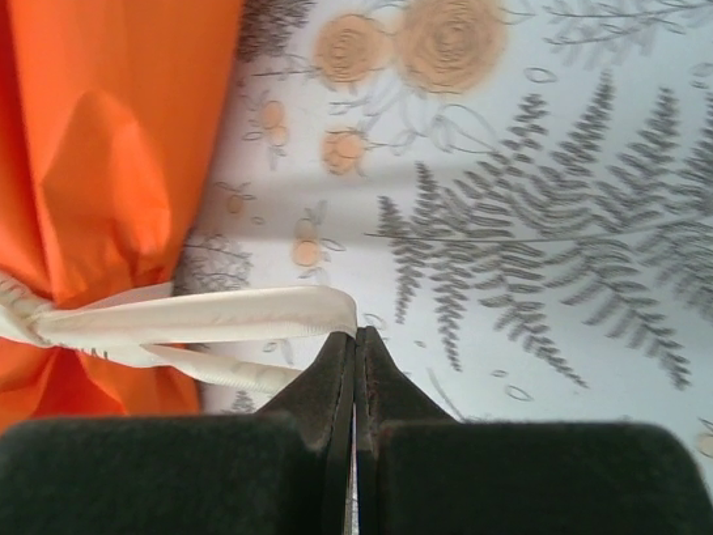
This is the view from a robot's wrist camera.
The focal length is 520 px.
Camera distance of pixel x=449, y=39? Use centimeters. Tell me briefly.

Relative to the camera, pixel x=449, y=39 sits at a depth of 18.4 cm.

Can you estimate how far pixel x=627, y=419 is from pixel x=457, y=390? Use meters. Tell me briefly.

Straight-line distance, pixel x=457, y=390 to pixel x=627, y=419: 0.057 m.

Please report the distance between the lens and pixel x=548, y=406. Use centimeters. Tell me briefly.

The distance from the camera to pixel x=548, y=406 is 17.6 cm.

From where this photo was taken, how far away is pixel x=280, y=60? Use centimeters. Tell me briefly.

Measured from the camera, pixel x=280, y=60 is 21.6 cm away.

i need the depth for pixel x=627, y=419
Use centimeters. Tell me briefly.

From the viewpoint of this photo, pixel x=627, y=419 is 16.9 cm away.

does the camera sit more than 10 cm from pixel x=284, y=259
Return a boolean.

true

